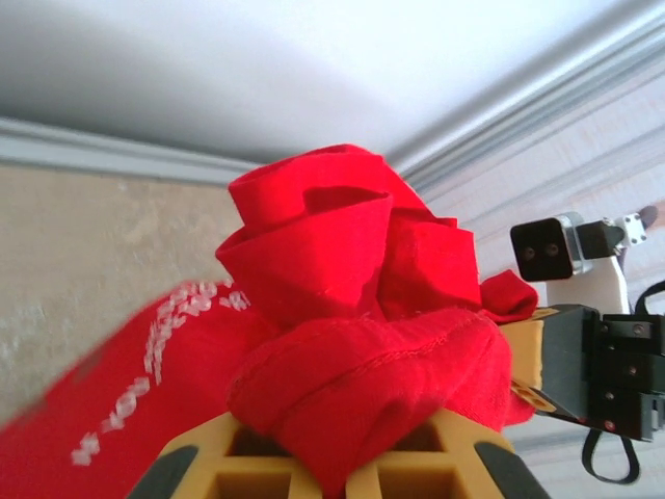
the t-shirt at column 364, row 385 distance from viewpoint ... 62 mm.
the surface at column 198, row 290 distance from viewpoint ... 391 mm.
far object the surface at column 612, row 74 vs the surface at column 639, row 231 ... The surface at column 612, row 74.
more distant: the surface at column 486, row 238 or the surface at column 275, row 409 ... The surface at column 486, row 238.
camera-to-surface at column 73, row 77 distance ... 381 mm.
